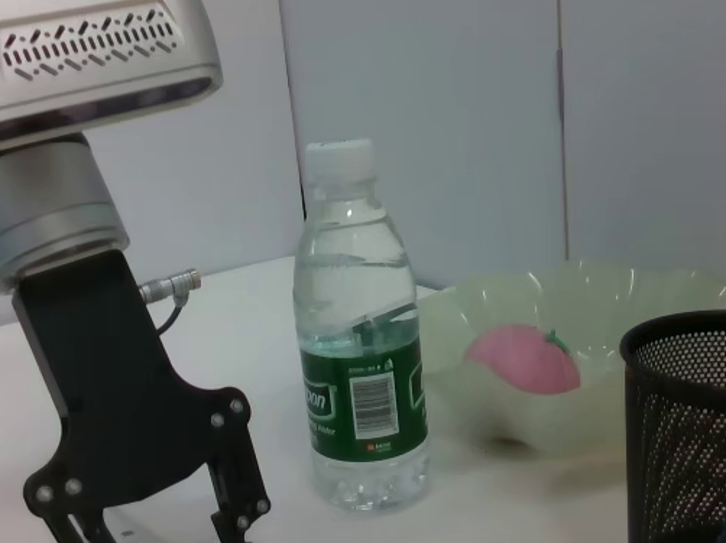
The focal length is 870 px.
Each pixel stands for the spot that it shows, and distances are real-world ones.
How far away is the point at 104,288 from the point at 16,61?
8.4 cm

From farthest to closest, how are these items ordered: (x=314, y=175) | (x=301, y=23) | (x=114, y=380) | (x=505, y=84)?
(x=301, y=23) → (x=505, y=84) → (x=314, y=175) → (x=114, y=380)

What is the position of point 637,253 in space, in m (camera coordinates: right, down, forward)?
(0.185, -0.012, 0.594)

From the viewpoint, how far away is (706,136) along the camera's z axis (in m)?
0.529

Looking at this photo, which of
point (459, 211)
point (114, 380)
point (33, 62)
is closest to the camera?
point (33, 62)

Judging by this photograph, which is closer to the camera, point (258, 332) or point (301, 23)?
point (258, 332)

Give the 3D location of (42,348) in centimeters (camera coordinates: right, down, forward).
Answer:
(-11.1, 2.7, 30.4)

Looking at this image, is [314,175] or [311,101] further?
[311,101]

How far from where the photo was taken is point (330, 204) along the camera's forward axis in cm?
40.2

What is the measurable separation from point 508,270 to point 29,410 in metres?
0.374

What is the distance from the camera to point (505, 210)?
0.697 meters

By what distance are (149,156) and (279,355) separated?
313 mm

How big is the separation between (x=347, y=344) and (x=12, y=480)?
23.8cm

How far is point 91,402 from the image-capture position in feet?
1.009

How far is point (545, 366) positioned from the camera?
461 millimetres

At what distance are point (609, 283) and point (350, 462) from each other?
253 millimetres

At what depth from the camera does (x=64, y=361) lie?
0.306 metres

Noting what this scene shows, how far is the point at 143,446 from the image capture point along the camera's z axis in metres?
0.313

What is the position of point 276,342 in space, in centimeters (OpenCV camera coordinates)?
(-6.9, 5.7, 69.7)

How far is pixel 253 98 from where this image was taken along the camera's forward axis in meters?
0.926

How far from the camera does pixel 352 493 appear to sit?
431 mm

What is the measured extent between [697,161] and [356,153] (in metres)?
0.254

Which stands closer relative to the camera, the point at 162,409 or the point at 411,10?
the point at 162,409
